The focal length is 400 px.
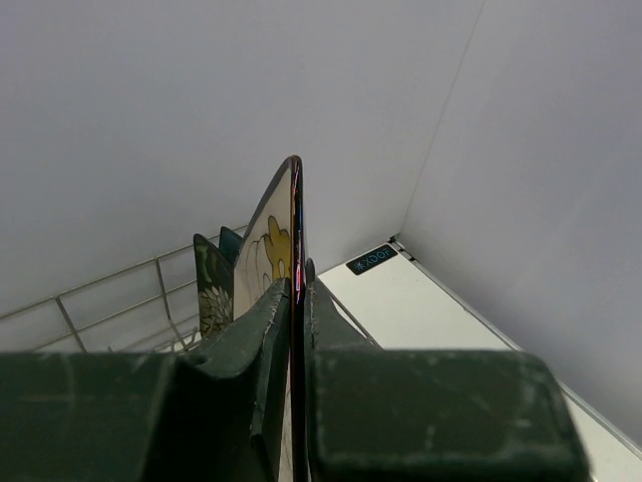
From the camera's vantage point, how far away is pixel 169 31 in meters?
0.322

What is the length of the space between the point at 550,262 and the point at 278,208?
0.560 metres

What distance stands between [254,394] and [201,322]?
0.485 meters

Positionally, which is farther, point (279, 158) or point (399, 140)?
point (399, 140)

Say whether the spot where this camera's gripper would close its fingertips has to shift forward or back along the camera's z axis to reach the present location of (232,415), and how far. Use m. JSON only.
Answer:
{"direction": "back", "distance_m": 0.097}

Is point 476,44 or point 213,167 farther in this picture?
point 476,44

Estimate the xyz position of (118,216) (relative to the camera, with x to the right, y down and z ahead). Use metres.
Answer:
(-0.198, -0.029, 0.399)

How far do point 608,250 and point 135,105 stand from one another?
0.590 m

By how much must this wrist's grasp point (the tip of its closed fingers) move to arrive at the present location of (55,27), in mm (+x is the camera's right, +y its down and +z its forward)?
(-178, -171, 127)

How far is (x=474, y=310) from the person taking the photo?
27.92 inches

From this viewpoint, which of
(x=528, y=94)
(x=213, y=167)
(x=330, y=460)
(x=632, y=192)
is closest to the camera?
(x=330, y=460)

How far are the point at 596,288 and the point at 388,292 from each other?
302 millimetres

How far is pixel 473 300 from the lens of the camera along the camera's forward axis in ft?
2.365

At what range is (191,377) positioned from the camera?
0.041 metres

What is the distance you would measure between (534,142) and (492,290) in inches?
10.31

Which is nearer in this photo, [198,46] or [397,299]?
[198,46]

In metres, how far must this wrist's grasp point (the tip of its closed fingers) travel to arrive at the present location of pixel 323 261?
0.551

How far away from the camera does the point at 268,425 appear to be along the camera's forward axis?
77 mm

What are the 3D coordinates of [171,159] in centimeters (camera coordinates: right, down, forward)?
(-14.4, -8.6, 39.6)

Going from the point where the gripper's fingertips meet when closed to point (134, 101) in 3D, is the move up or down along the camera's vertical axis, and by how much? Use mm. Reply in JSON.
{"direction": "up", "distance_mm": 141}

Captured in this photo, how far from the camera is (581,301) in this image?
0.568 m

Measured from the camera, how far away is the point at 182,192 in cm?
42.9

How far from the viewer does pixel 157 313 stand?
52.5cm

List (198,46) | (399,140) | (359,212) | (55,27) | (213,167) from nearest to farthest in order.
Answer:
(55,27)
(198,46)
(213,167)
(399,140)
(359,212)

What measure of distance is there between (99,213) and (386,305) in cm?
45.8

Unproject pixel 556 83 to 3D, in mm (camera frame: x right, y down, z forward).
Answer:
(311, -206, 498)

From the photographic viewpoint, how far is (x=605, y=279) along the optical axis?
53.2 cm
